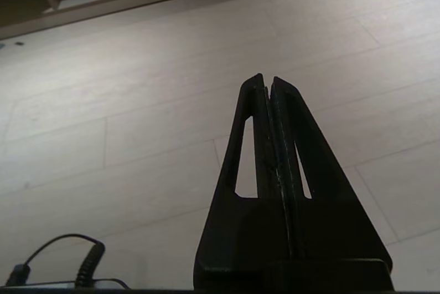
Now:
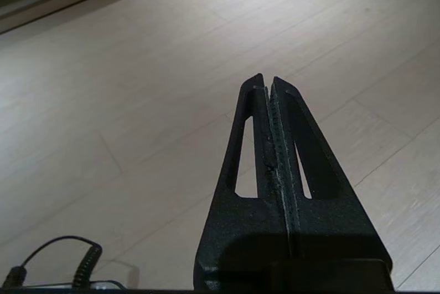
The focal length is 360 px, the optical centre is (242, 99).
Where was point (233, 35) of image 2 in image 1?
[384, 64]
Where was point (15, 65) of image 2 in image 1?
[150, 42]
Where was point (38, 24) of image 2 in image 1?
[180, 3]
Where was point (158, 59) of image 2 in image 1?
[291, 72]
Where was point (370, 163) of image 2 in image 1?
out of view
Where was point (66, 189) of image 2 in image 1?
[168, 198]
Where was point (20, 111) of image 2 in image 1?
[144, 94]
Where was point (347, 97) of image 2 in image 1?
out of view
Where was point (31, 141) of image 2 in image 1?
[147, 131]
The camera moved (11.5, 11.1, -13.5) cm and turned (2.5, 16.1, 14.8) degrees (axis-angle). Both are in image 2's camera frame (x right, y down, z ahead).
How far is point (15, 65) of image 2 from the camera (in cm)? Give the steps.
Match in image 1: (150, 42)
Lens distortion: small
Without the rotation = (150, 42) rotated by (-2.5, -16.1, -14.8) degrees = (21, 94)
Disparity in y = 94 − 65 = 29 px
Pixels from centre = 94 − 99 = -5 px
Depth = (focal length × move down − pixels from centre × move ahead) ÷ disparity = (360 × 11.1 − (-5) × (-13.5)) ÷ 29 = (3996 − 67.5) ÷ 29 = 3928.5 ÷ 29 = 135.5 cm
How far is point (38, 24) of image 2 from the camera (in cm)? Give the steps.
Match in image 1: (180, 3)
Lens distortion: small
Without the rotation = (180, 3) rotated by (-2.5, -16.1, -14.8) degrees = (46, 45)
Disparity in y = 45 − 24 = 21 px
Pixels from centre = 45 − 99 = -54 px
Depth = (focal length × move down − pixels from centre × move ahead) ÷ disparity = (360 × 11.1 − (-54) × (-13.5)) ÷ 21 = (3996 − 729) ÷ 21 = 3267 ÷ 21 = 155.6 cm
